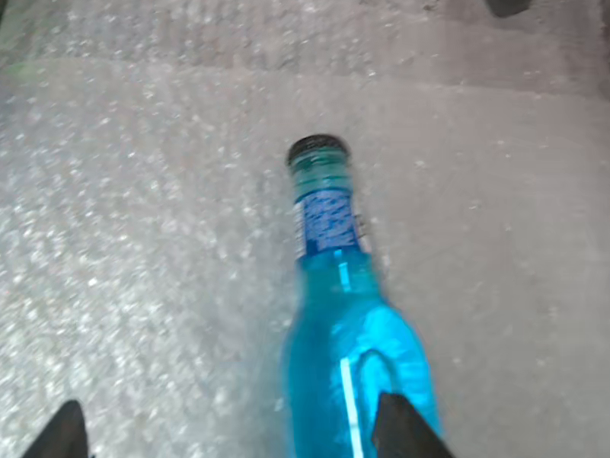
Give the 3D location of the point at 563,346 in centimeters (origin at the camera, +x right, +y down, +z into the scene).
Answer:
(11.2, 4.5, 25.6)

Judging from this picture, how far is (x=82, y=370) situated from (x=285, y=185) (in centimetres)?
11.6

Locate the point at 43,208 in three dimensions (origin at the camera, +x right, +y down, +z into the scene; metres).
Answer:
(-0.120, -0.009, 0.221)

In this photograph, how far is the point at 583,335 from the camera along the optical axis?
0.260m

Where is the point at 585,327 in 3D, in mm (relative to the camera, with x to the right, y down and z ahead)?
(124, 38, 261)

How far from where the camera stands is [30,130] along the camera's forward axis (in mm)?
231

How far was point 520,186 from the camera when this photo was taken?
28.2cm

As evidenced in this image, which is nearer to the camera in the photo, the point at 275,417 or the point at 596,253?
the point at 275,417

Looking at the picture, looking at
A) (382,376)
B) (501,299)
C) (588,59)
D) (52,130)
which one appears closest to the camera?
(382,376)

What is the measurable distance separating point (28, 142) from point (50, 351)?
0.093m

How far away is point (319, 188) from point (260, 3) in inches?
5.24

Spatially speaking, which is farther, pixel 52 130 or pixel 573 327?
pixel 573 327

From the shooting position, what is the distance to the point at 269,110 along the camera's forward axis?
0.866 feet

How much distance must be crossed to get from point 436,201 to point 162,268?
0.452ft

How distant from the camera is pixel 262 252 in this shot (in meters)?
0.238

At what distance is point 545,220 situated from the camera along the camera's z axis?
10.92 inches

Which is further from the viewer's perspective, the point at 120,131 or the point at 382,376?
the point at 120,131

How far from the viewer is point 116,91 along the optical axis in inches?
9.75

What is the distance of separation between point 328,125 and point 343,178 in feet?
0.184

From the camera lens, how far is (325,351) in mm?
190

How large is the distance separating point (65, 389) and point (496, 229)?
0.677ft

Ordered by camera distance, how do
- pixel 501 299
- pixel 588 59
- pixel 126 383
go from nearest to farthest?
pixel 126 383 < pixel 501 299 < pixel 588 59

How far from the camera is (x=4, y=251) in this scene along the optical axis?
0.211 m
